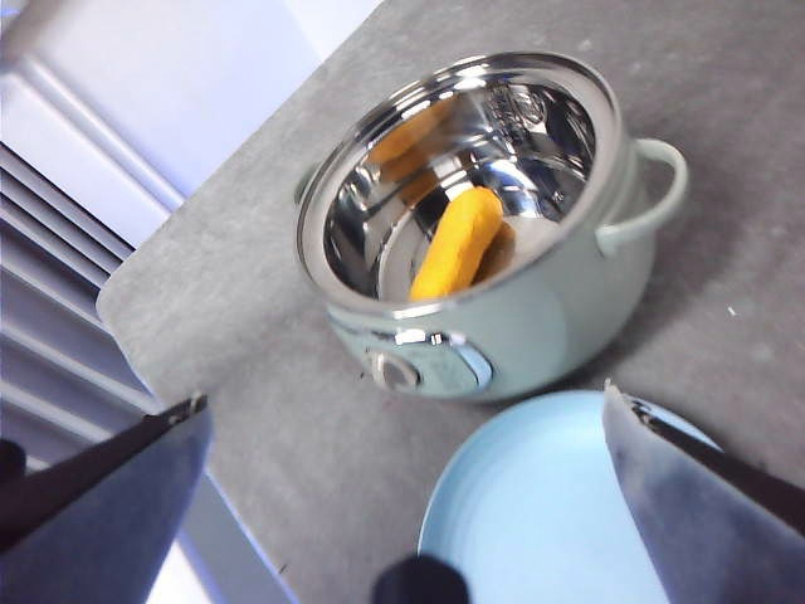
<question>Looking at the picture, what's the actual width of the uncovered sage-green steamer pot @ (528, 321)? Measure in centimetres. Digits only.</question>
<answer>23.0</answer>
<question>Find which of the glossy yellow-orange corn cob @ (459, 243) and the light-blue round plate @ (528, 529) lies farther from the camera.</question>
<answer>glossy yellow-orange corn cob</answer>
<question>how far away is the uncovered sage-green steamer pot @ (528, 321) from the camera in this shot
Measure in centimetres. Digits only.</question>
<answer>33.1</answer>
